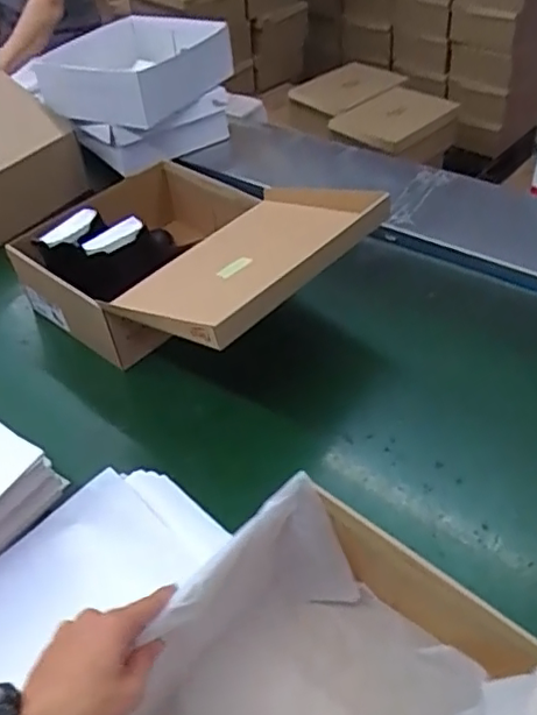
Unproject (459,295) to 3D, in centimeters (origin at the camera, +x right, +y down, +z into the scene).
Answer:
(30.7, -10.0, 104.6)

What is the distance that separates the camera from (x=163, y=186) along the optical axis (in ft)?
3.92

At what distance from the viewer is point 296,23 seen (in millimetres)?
2247

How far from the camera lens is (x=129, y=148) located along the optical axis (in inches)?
55.77

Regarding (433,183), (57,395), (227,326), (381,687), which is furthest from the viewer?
(433,183)

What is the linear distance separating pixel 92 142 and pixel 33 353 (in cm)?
59.3

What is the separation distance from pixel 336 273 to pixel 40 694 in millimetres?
758

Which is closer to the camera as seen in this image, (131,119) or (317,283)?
(317,283)

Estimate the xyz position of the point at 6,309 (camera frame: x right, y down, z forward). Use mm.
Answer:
(-473, -87, 1191)

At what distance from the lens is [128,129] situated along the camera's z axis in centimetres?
136.2

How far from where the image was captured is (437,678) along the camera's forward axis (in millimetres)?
595

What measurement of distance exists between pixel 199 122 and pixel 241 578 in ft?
3.43

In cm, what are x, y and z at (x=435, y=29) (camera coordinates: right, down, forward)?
(61.0, -119.9, 240.6)

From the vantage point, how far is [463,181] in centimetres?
126.4

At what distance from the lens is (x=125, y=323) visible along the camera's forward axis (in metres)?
0.95

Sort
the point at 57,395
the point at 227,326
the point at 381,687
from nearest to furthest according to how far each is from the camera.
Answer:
the point at 381,687
the point at 227,326
the point at 57,395

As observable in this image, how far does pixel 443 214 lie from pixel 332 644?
2.947ft

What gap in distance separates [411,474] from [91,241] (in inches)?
23.01

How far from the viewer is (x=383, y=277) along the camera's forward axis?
1.07 meters

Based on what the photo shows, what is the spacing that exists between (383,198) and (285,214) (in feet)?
0.49

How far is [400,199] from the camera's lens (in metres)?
1.22

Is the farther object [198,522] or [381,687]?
[198,522]

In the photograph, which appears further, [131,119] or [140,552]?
[131,119]
